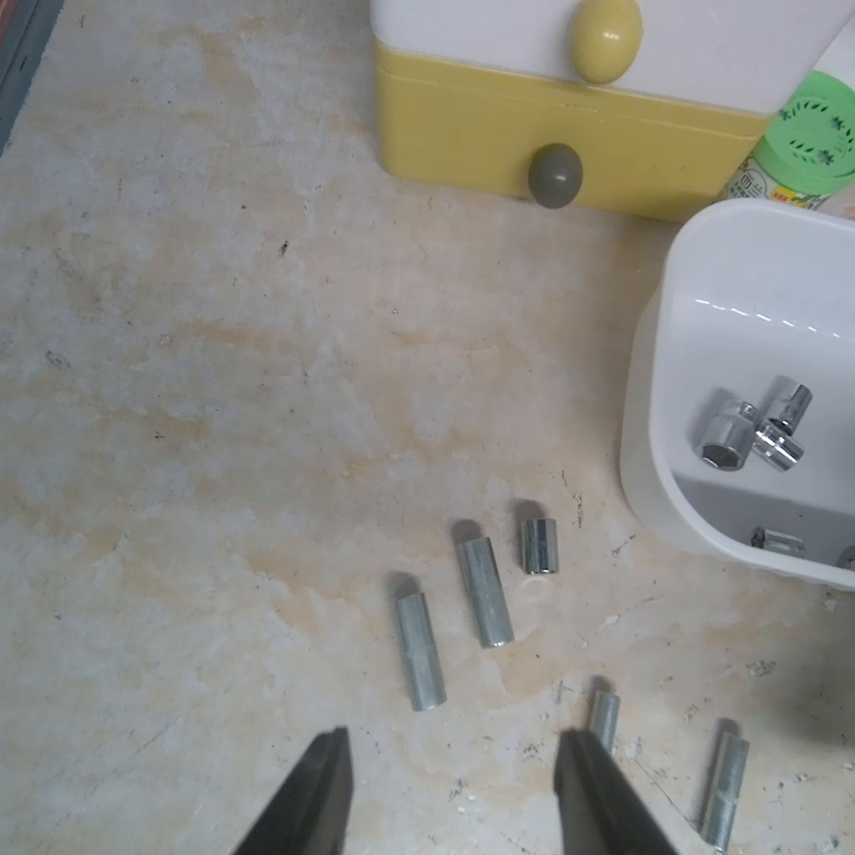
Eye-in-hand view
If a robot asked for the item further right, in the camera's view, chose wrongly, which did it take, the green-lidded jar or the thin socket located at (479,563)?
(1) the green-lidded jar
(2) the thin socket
2
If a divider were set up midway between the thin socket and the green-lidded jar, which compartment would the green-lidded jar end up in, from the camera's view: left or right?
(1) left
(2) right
2
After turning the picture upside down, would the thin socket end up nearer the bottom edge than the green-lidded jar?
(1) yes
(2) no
2
